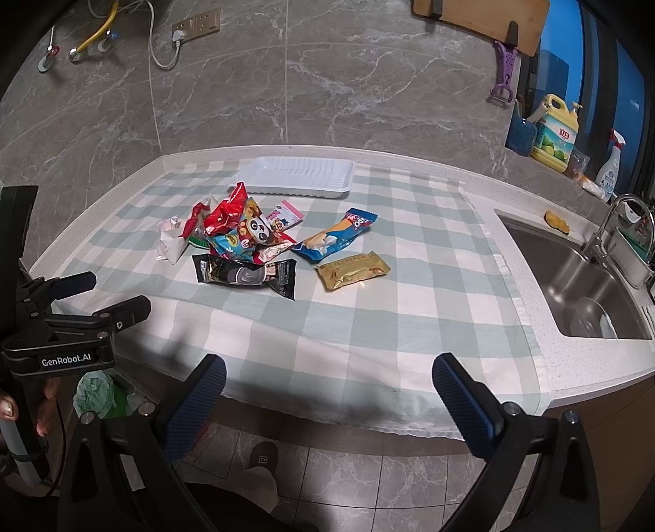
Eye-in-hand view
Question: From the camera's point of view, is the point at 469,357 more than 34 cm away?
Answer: No

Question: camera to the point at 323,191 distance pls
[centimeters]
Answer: 49.7 cm

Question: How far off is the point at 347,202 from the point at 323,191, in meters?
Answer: 0.056 m

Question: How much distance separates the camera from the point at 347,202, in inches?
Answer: 19.6 in

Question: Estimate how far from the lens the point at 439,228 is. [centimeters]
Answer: 42.9 cm

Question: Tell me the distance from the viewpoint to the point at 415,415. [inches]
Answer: 8.1 in

